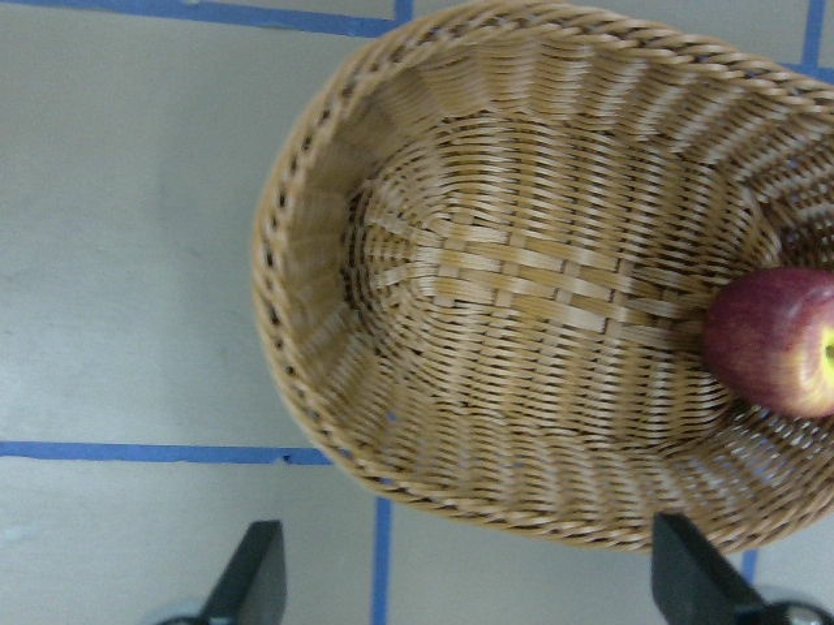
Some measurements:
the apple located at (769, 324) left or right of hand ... Right
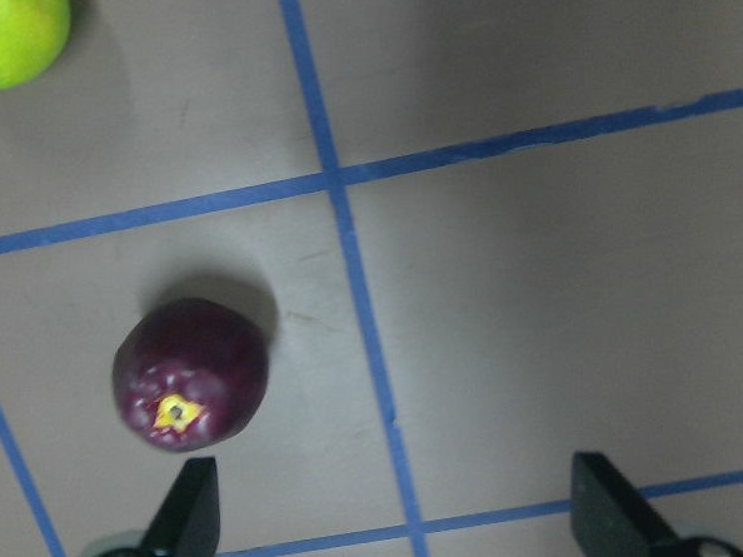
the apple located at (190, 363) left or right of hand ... Left
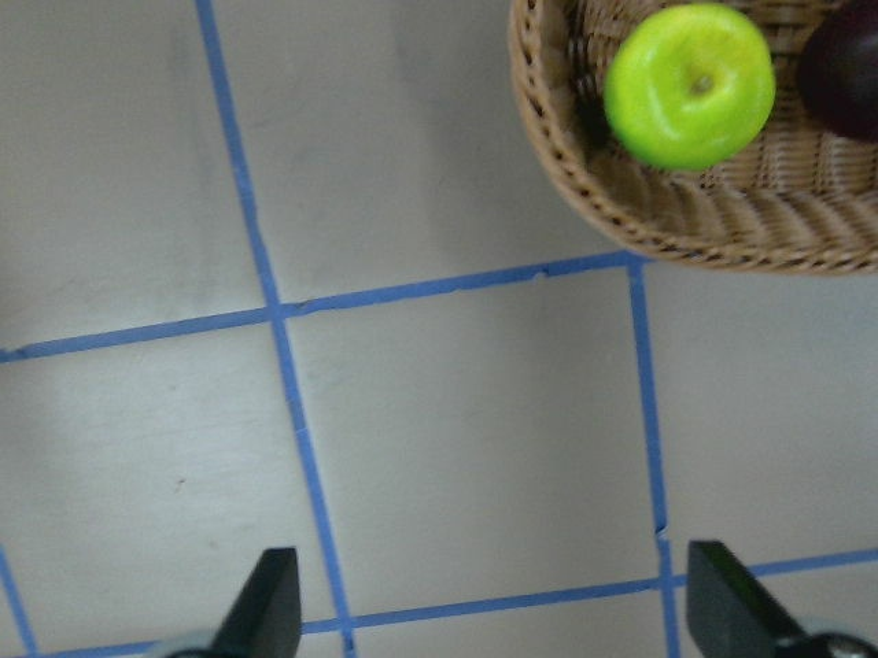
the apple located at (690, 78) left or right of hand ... Right
